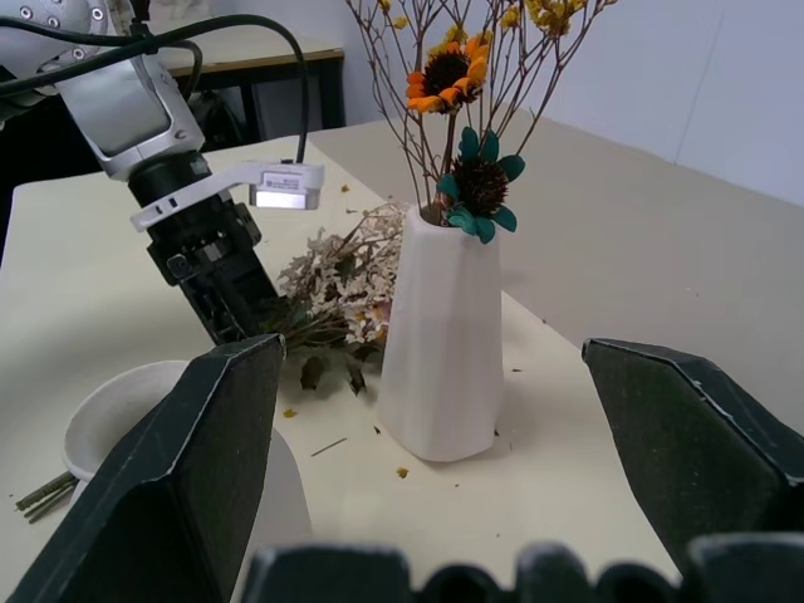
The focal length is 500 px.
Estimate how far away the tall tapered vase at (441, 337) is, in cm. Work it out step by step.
Real span: about 5.9 cm
Endpoints: (389, 329), (500, 346)
Apparent span = sqrt((500 - 389)^2 + (346 - 329)^2) = 112 px
Depth = focal length * real span / apparent span = 500 * 5.9 / 112 = 26.3 cm
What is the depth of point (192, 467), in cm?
6.1
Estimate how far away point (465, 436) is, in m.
0.278
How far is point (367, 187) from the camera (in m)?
0.627
